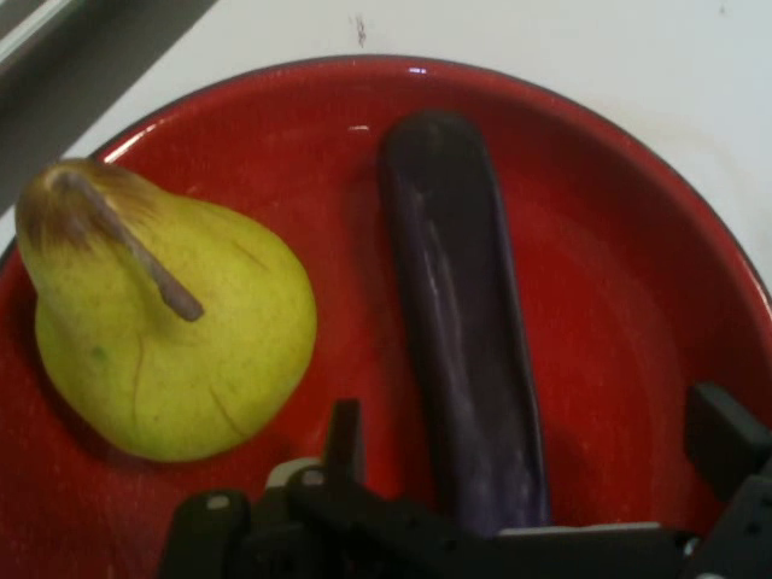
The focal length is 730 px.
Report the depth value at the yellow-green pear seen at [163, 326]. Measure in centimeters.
Somewhere near 17.4 centimeters.

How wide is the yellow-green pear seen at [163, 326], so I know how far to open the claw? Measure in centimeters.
7.4 centimeters, roughly.

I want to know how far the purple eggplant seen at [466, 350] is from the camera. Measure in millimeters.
Roughly 214 millimeters.

